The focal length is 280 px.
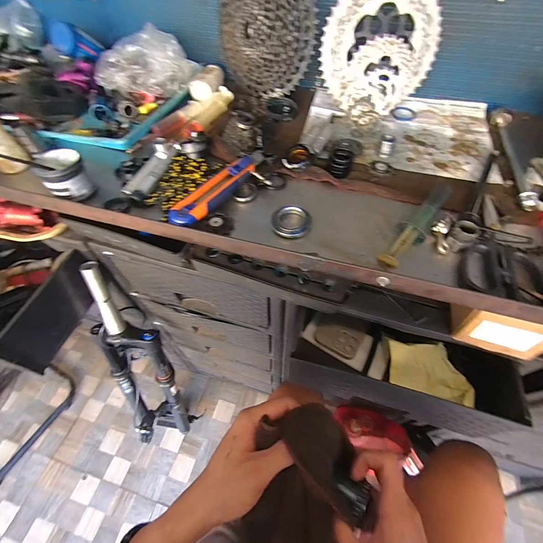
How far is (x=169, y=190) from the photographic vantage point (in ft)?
1.254

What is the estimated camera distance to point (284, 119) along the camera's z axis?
0.495 m

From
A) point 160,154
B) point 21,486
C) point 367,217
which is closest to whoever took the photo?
point 367,217

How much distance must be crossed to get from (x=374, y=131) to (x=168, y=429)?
1100 millimetres

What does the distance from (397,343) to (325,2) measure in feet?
1.749

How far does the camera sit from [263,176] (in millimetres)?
406

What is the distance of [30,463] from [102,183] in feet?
3.409

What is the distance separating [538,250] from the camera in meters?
0.329

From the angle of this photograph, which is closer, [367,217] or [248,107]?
[367,217]

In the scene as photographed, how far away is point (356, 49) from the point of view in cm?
43.8

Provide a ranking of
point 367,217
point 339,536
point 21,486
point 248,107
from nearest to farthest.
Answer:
point 339,536 < point 367,217 < point 248,107 < point 21,486

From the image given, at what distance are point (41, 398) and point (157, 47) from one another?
4.191 feet

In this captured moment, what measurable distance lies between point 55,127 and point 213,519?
0.636 metres

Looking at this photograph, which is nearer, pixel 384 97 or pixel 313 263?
pixel 313 263

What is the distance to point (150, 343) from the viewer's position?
0.667 metres

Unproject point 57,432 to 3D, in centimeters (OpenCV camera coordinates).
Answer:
(-76.0, 57.3, 100.5)

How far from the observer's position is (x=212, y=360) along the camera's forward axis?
95.3cm

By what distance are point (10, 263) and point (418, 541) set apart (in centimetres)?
85.6

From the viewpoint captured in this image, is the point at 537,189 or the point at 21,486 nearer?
the point at 537,189

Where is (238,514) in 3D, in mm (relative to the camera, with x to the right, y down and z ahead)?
(-30, 222, 259)

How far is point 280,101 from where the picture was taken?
0.517 m

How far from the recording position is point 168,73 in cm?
49.0

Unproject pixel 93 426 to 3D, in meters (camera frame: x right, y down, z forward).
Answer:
(-0.644, 0.562, 1.025)
